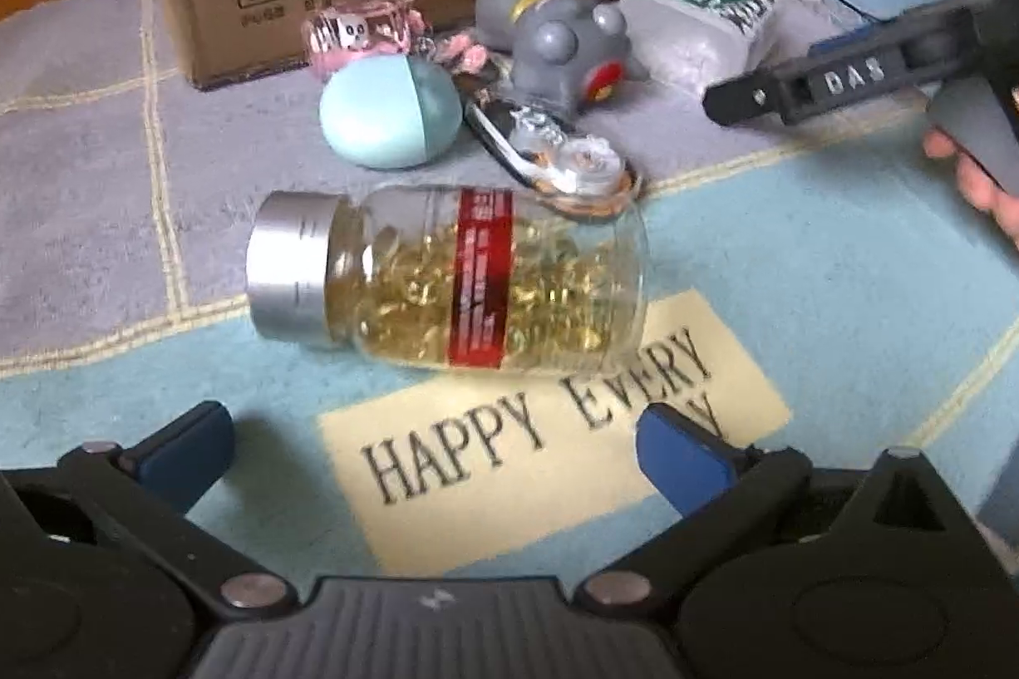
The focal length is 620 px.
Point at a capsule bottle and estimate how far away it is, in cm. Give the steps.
Pixel: (451, 276)
Edges: (245, 267), (646, 289)
Span in the image = sqrt((646 - 245)^2 + (289 - 267)^2) = 402 px
Physical span: about 9.4 cm
Depth = focal length * physical span / span in the image = 620 * 9.4 / 402 = 14.5 cm
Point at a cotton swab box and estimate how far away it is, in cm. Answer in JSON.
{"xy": [701, 23], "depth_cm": 22.8}
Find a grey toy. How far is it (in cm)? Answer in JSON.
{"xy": [546, 44], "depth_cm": 22.2}
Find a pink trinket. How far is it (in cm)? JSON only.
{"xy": [352, 32], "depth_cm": 24.2}
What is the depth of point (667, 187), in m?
0.216
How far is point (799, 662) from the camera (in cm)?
4.3
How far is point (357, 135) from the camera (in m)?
0.207
